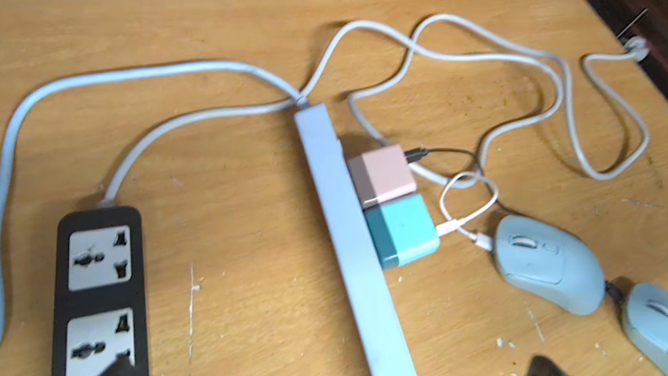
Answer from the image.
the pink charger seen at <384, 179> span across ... 4.4 centimeters.
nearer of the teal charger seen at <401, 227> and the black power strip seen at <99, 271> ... The black power strip.
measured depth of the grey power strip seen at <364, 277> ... 28.8 centimeters.
